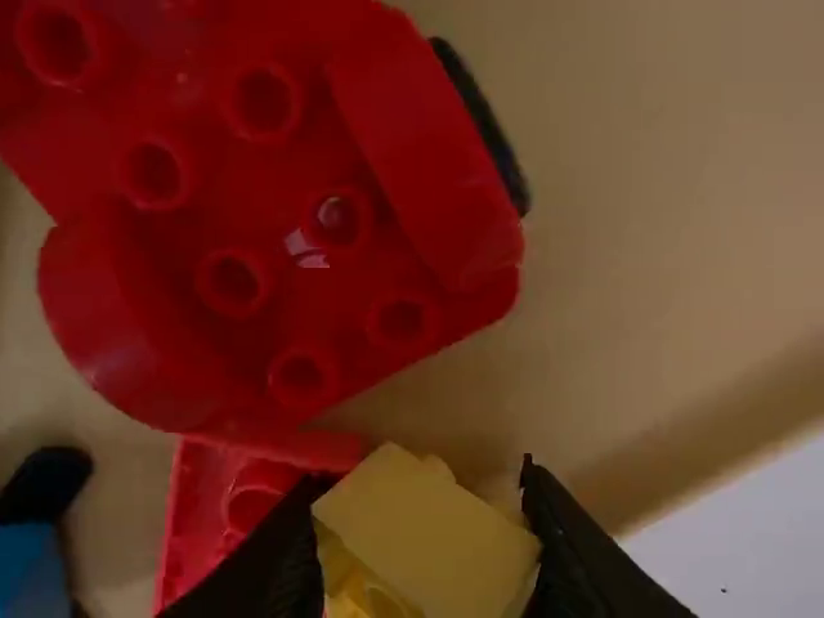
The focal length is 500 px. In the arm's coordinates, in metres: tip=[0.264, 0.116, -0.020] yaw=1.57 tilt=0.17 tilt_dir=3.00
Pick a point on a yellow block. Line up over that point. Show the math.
Yellow block: at (431, 533)
Going straight down, the gripper lands at: (425, 496)
Offset right in the picture ~ 0.001 m
Offset up in the picture ~ 0.008 m (as if seen from straight overhead; perspective puts the point's pixel below the landing spot)
Picture right, in the arm's axes = (cos(yaw), sin(yaw)) = (cos(1.57), sin(1.57)) = (0.001, 1.000)
Picture up, in the arm's axes = (-sin(yaw), cos(yaw)) = (-1.000, 0.001)
Move = offset right * picture right + offset up * picture up = 0.001 * (0.001, 1.000) + 0.008 * (-1.000, 0.001) = (-0.008, 0.001) m
Goal = tip + move = (0.264, 0.116) + (-0.008, 0.001) = (0.256, 0.117) m
Length of the move = sqrt((-0.008)**2 + 0.001**2) = 0.008 m
Lined up before moving (within 0.02 m)? 0.008 < 0.02, so yes
